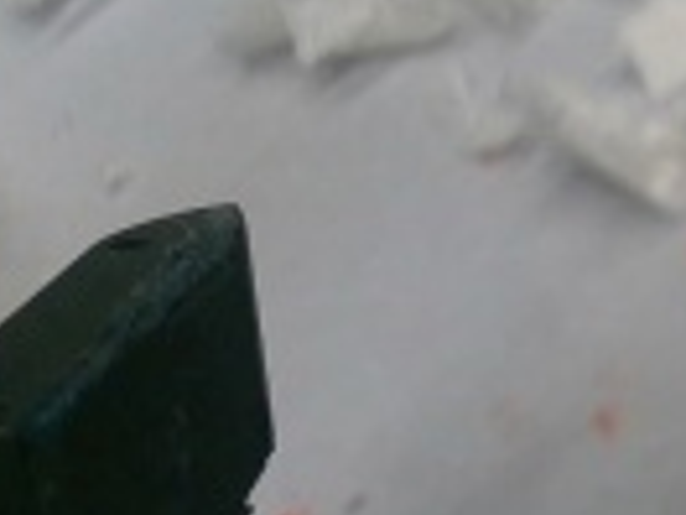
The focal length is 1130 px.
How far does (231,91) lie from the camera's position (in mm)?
217

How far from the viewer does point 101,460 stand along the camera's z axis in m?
0.078

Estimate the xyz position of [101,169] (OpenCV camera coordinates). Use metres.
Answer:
(-0.041, -0.015, 0.218)

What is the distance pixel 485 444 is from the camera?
150mm

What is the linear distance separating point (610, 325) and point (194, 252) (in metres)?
0.075

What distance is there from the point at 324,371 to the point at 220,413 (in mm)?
74

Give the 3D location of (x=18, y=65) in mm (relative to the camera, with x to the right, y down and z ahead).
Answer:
(-63, -38, 250)

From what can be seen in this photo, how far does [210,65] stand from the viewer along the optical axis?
225 millimetres

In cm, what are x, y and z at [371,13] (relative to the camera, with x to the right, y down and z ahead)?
(0.6, -4.4, 21.2)

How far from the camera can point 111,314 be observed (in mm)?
86

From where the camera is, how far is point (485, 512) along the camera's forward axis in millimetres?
144

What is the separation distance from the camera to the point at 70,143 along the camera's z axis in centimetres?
22.7

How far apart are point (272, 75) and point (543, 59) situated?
0.173 ft

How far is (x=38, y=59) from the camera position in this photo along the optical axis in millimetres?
248

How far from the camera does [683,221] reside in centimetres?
15.8
